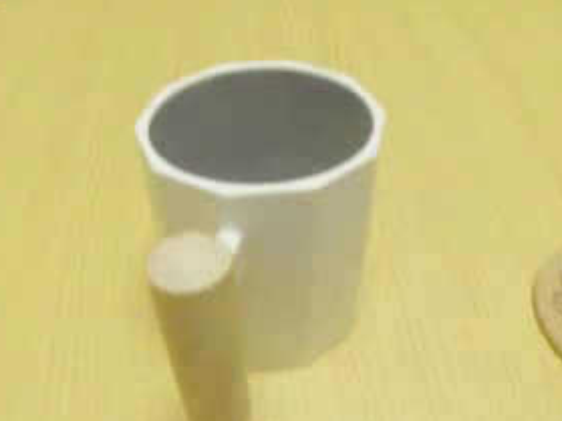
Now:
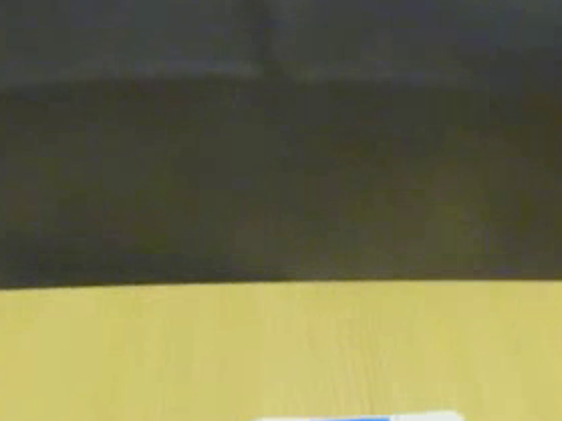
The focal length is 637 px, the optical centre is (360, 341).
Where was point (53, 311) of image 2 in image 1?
[50, 7]
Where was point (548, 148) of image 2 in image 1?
out of view
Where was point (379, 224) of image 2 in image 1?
out of view
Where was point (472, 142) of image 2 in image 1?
out of view
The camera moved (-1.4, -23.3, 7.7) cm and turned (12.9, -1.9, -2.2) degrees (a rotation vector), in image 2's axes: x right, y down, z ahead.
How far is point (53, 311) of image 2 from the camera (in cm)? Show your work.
Same point in image 1: (50, 7)
Lens distortion: too large to triangulate
Depth by eye: about 49.4 cm
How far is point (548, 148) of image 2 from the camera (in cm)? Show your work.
Same point in image 1: out of view, so can't triangulate
Depth by eye: about 48.8 cm
